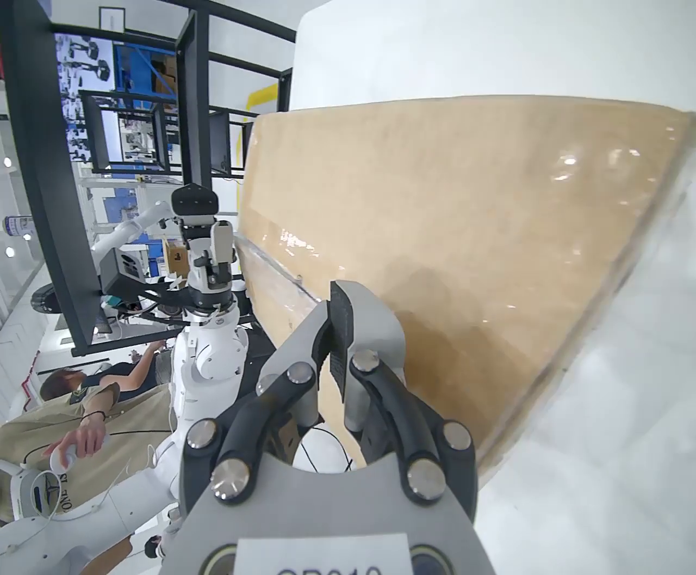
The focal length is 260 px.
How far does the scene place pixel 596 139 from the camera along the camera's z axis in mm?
67

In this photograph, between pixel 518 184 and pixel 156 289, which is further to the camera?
pixel 156 289

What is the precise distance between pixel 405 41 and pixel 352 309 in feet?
1.219

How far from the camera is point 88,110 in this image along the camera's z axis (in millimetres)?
957

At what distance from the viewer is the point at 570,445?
0.216 m

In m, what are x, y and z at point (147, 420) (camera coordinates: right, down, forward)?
(-0.507, 0.364, 0.674)

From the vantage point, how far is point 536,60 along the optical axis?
0.196 m

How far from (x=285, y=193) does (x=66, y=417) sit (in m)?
0.862

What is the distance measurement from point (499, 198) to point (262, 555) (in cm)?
11.3

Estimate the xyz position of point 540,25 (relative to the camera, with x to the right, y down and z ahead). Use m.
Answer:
(0.164, -0.210, 0.187)

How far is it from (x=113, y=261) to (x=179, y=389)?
8.83 inches

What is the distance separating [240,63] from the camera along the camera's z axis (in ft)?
2.483

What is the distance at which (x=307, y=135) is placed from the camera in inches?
7.70

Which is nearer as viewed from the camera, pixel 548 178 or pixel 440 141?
pixel 548 178

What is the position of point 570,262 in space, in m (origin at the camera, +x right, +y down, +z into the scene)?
(0.069, -0.006, 0.075)

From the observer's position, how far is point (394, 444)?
6.3 cm

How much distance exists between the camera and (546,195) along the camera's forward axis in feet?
0.257

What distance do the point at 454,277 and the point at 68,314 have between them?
767 mm

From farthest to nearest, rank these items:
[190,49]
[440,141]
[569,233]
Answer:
[190,49] > [440,141] > [569,233]

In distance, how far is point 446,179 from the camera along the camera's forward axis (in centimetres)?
10.4

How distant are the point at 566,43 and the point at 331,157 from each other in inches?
8.18

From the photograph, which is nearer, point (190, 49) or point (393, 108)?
point (393, 108)

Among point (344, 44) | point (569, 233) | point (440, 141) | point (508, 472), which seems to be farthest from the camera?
point (344, 44)
